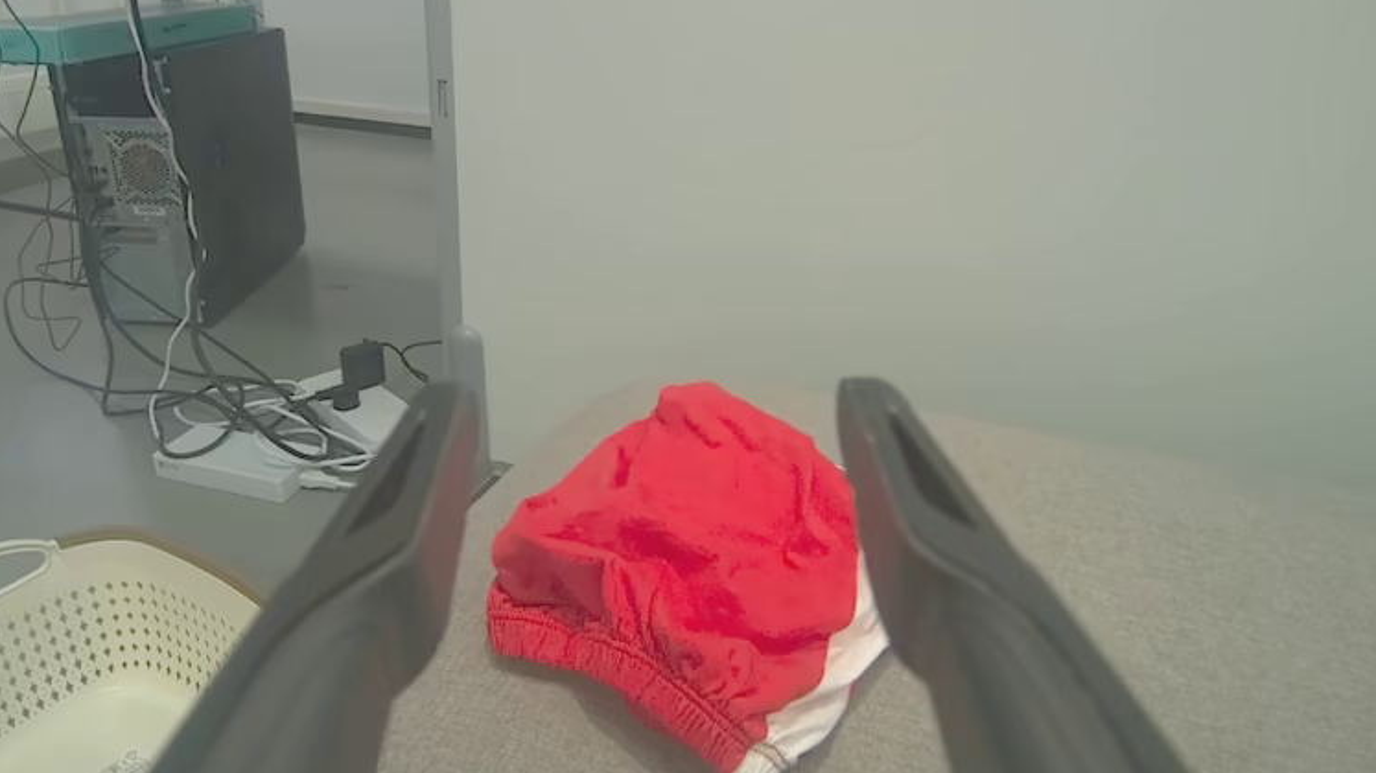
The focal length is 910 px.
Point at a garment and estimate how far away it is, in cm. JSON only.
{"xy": [691, 560], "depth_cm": 35.9}
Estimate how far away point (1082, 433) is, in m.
0.83
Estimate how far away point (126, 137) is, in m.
1.42
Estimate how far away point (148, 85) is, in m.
1.31
